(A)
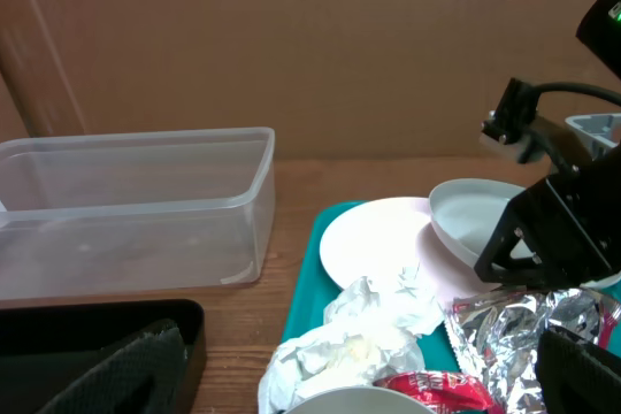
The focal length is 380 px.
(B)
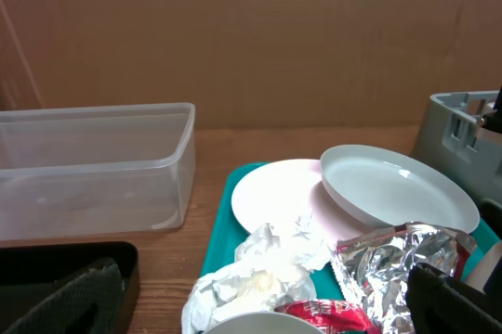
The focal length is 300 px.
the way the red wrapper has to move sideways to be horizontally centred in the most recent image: left.
